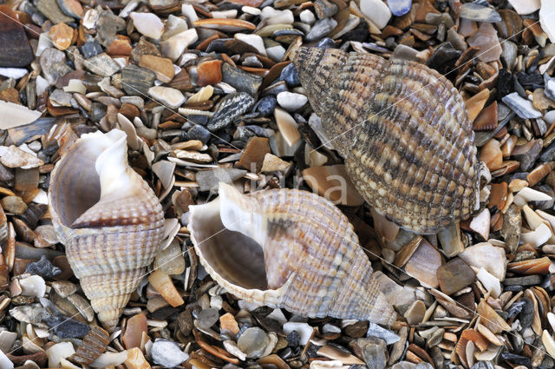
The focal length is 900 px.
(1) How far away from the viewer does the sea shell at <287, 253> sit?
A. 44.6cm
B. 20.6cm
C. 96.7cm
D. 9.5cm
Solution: D.
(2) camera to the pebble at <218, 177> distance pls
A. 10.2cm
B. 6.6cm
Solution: A.
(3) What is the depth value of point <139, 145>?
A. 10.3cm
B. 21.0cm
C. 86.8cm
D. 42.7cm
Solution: A.
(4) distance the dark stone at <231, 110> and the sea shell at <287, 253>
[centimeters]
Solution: 1.9cm
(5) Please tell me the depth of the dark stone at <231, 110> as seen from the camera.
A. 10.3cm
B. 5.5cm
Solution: A.
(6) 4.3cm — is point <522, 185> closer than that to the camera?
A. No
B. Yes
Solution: A.
